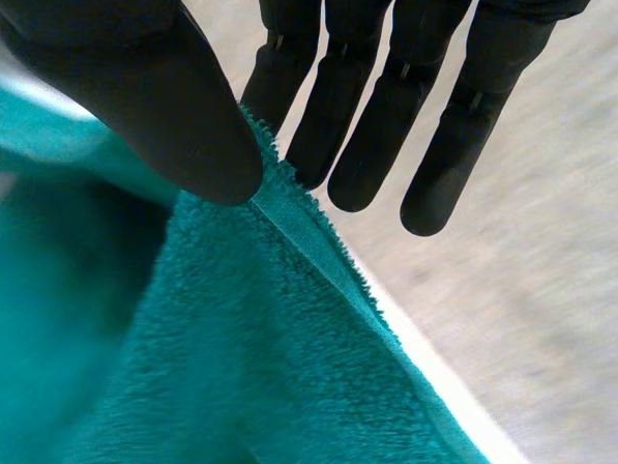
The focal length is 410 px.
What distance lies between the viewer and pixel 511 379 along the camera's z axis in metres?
0.587

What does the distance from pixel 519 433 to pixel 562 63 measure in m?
0.510

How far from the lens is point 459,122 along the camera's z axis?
0.126 meters

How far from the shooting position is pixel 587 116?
0.523 metres

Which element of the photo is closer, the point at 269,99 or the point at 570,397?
the point at 269,99

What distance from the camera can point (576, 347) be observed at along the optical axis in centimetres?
54.5

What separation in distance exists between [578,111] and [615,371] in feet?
1.098

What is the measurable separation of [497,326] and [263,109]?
568mm

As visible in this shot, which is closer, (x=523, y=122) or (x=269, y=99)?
(x=269, y=99)

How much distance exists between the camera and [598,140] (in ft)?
1.700

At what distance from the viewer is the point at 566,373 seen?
553 mm

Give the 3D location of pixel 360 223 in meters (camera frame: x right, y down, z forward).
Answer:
(0.086, -0.015, 0.688)

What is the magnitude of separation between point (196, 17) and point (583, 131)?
74.9 cm

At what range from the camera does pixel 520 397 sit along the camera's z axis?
22.95 inches

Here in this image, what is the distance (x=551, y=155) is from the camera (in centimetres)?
54.5

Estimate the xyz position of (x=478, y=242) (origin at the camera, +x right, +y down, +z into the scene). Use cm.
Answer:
(24.6, 1.6, 59.8)

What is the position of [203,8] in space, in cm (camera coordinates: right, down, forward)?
(-22.1, -46.7, 83.2)

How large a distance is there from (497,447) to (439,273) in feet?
0.834

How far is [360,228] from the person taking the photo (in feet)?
2.257

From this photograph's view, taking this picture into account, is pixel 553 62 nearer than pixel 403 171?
Yes

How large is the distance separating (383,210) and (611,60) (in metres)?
0.349
